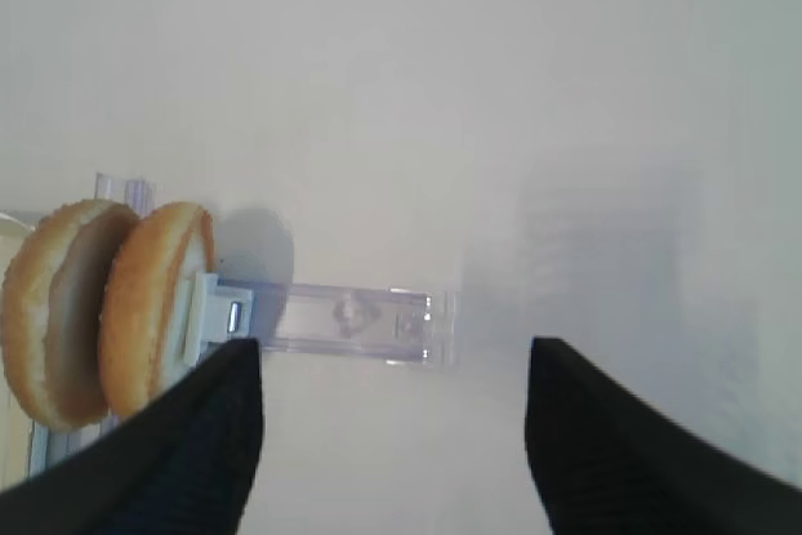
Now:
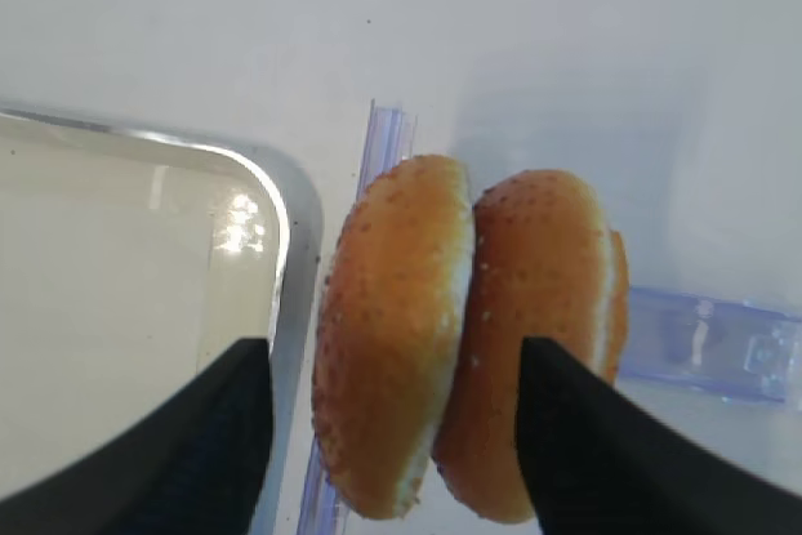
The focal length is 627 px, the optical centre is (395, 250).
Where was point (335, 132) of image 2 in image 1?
hidden
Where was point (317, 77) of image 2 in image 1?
[85, 164]
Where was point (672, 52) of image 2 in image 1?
[317, 125]
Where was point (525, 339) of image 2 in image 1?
on the gripper
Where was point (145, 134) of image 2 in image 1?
out of view
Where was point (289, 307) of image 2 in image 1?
hidden
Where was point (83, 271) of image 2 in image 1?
out of view
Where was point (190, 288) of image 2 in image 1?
hidden
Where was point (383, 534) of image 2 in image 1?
hidden
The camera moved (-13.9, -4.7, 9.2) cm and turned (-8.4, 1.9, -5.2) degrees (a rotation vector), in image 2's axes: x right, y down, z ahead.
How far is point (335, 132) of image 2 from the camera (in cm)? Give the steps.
In image 1: hidden, so can't triangulate
Estimated depth ~ 22.7 cm
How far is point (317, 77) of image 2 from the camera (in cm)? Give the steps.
In image 1: (85, 164)
Lens distortion: small
Corrected for the turn = (85, 164) rotated by (8.4, -1.9, 5.2) degrees = (61, 35)
Disparity in x = 61 - 317 = -256 px
Pixels from centre = 61 - 395 = -334 px
Depth = (focal length * move right - pixels from centre * move ahead) / disparity = (627 * (-13.9) - (-334) * 9.2) / (-256) = (-8715.3 - (-3072.8)) / (-256) = -5642.5 / (-256) = 22.0 cm
